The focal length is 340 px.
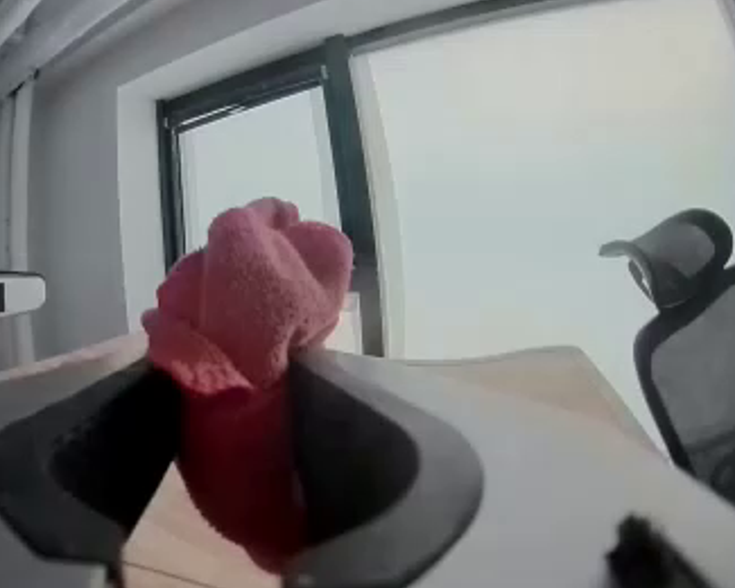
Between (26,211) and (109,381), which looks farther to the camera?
(26,211)

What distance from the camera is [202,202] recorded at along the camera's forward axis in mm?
1421

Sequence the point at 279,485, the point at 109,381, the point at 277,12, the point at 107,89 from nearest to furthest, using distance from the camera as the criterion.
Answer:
the point at 109,381, the point at 279,485, the point at 277,12, the point at 107,89

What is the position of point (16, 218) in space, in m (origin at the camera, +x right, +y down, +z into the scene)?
(-1.666, -0.249, 1.057)

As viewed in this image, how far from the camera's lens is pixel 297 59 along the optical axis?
1.12m

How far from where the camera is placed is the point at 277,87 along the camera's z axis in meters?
1.17

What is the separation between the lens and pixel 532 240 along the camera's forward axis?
1193mm

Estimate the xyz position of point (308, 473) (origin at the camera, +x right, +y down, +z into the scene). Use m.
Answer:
(-0.013, 0.051, 0.097)

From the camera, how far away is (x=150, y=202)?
50.48 inches

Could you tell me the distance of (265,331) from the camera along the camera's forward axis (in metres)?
0.08

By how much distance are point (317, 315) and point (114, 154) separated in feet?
4.98

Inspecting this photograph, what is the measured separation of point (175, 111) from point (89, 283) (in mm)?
954

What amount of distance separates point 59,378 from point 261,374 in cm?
4.9

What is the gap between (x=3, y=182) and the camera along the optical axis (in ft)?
3.28

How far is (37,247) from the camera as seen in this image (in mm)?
1257

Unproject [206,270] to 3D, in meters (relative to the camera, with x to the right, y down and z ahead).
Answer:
(-0.040, -0.004, 0.080)

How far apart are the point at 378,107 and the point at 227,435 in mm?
1317

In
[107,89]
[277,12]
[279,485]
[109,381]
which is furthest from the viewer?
[107,89]

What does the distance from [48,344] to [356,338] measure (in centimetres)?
168.1

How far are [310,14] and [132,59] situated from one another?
82.9 centimetres

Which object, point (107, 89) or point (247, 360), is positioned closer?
point (247, 360)

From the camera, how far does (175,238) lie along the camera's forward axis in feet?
4.62

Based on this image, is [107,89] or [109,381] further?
[107,89]
